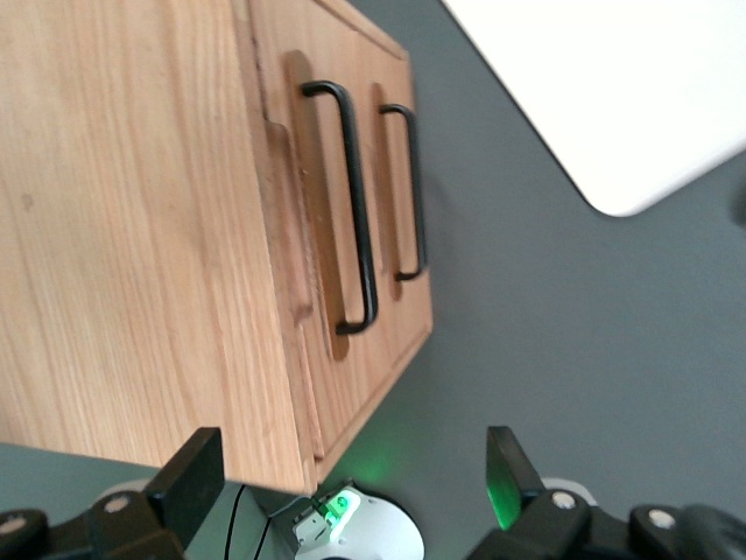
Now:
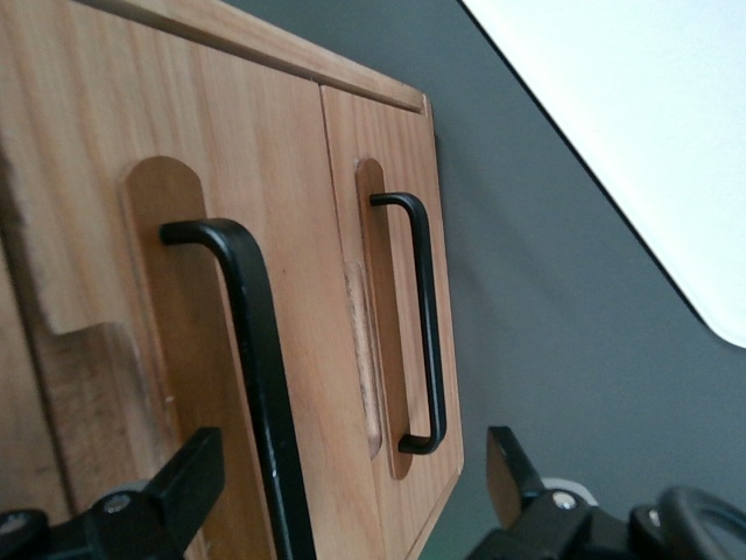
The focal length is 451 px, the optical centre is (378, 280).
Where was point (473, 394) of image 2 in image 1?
[438, 271]
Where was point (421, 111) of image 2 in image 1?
[403, 59]
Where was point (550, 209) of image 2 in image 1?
[491, 131]
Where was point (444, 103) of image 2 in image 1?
[418, 55]
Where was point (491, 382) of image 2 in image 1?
[450, 260]
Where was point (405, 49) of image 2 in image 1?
[389, 15]
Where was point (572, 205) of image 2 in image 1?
[505, 127]
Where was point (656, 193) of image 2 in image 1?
[558, 117]
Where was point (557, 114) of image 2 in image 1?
[495, 64]
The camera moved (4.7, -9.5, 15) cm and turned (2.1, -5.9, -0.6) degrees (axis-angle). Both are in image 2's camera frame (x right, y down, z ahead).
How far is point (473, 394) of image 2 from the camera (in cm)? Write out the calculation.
Match in image 1: (438, 271)
Lens distortion: small
With the camera's turn undone = (438, 271) rotated by (-2.1, 5.9, 0.6) degrees = (486, 288)
Parallax in y = 288 - 394 = -106 px
Pixels from centre = 288 - 280 = 8 px
Depth = (focal length * move down - pixels from centre * move ahead) / parallax = (451 * (-9.5) - 8 * 15) / (-106) = (-4284.5 - 120) / (-106) = -4404.5 / (-106) = 41.6 cm
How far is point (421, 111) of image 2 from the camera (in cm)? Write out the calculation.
Match in image 1: (403, 59)
Lens distortion: small
With the camera's turn undone = (403, 59) rotated by (-2.1, 5.9, 0.6) degrees = (451, 77)
Parallax in y = 77 - 111 = -34 px
Pixels from centre = 77 - 280 = -203 px
Depth = (focal length * move down - pixels from centre * move ahead) / parallax = (451 * (-9.5) - (-203) * 15) / (-34) = (-4284.5 - (-3045)) / (-34) = -1239.5 / (-34) = 36.5 cm
